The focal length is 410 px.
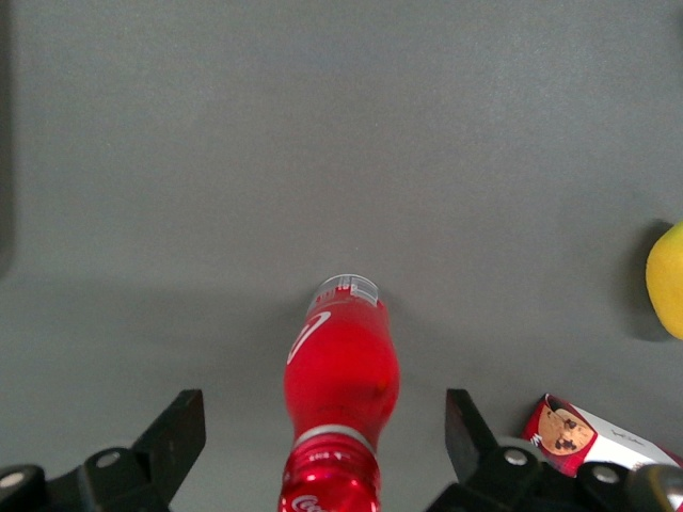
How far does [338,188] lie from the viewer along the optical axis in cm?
27.8

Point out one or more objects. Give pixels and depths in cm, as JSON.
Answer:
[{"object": "bottle", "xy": [339, 396], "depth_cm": 15.2}]

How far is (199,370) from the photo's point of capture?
300 mm

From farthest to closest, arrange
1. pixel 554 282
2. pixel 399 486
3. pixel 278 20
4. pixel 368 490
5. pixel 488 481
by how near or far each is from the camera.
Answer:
pixel 399 486, pixel 554 282, pixel 278 20, pixel 368 490, pixel 488 481

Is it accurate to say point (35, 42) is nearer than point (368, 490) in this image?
No

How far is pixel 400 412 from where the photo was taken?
0.306m

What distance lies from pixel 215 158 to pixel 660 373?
35.4 cm

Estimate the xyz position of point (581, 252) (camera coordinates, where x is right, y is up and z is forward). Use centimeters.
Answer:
(16.3, 0.3, 28.5)

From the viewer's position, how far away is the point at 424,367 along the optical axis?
0.983 ft

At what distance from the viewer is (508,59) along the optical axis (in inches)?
10.38

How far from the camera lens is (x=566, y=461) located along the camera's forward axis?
269 millimetres

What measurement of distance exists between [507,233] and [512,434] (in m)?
0.154

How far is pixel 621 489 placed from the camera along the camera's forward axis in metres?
0.084

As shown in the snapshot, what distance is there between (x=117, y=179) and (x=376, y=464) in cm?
25.2

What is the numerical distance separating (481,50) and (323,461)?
25.8 cm

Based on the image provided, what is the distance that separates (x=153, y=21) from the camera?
26.1cm

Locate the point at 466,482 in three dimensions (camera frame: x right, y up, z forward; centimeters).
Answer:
(2.4, -4.6, 8.3)
